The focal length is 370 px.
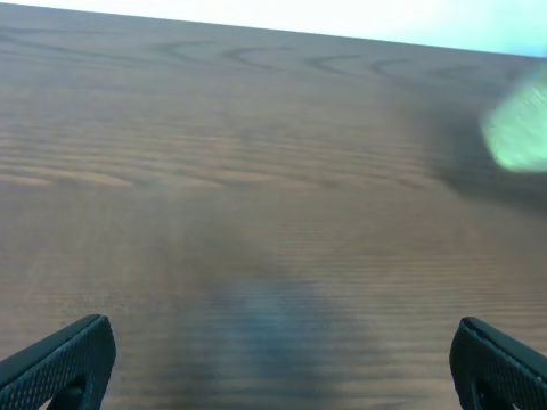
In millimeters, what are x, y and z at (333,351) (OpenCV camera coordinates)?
(38, 92, 232)

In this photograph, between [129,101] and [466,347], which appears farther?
[129,101]

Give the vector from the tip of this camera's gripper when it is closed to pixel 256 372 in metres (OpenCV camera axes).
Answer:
(-0.010, 0.065, 0.121)

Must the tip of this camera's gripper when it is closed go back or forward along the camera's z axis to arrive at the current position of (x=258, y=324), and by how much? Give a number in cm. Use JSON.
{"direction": "forward", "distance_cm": 14.2}

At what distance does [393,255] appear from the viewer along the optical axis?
0.292 m

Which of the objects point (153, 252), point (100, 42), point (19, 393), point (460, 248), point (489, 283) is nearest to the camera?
point (19, 393)

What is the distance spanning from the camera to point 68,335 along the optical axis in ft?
0.261

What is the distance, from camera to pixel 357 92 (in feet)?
1.536

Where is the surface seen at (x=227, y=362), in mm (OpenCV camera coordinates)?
(-27, 93, 218)

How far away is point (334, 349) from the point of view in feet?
0.764

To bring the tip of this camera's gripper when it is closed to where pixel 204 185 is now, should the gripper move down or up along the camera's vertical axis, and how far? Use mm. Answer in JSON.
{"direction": "up", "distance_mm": 51}

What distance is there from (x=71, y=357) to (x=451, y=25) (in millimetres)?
716

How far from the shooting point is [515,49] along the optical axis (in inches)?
25.65

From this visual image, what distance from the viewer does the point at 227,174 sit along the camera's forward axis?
0.330 meters

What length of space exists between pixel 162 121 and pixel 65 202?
0.128m

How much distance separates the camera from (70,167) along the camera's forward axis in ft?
1.011

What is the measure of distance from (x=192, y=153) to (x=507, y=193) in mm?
316

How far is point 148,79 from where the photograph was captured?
1.382ft

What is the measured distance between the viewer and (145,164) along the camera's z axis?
324 millimetres

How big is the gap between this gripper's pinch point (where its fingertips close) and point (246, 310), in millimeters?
153

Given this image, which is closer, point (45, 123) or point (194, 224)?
point (194, 224)

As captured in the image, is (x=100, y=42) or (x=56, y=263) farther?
(x=100, y=42)

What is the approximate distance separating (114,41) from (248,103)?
0.676 ft

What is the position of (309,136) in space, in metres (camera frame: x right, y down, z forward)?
(0.038, -0.072, 0.388)

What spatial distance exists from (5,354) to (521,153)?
358 mm

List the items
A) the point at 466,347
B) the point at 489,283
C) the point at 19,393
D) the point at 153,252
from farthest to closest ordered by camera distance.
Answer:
the point at 489,283 → the point at 153,252 → the point at 466,347 → the point at 19,393

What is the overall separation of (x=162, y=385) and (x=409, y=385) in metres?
0.146
